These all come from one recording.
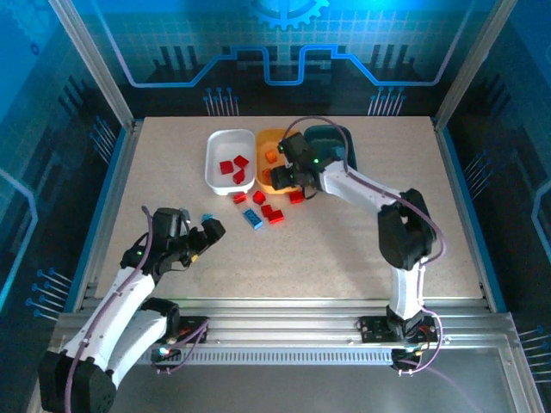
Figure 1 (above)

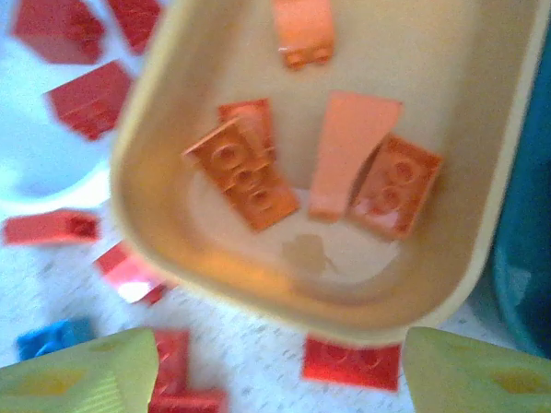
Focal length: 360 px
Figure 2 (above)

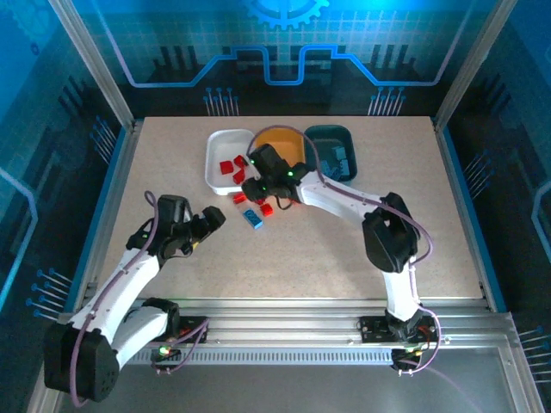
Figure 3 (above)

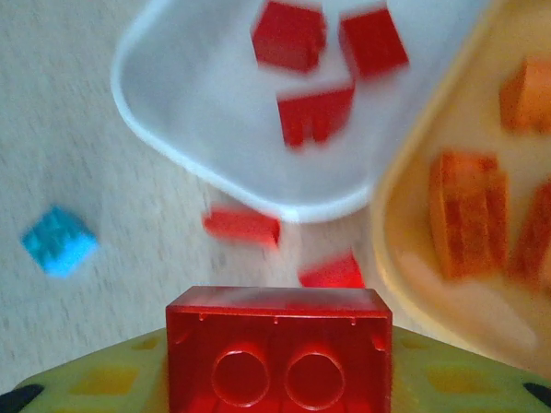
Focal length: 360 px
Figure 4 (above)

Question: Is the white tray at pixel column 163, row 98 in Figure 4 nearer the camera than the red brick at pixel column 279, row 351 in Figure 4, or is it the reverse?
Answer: red brick

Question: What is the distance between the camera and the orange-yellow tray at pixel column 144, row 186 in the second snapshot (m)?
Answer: 0.177

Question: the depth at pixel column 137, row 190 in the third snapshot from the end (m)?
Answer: 0.171

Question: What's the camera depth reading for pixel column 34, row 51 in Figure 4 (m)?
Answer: 0.286

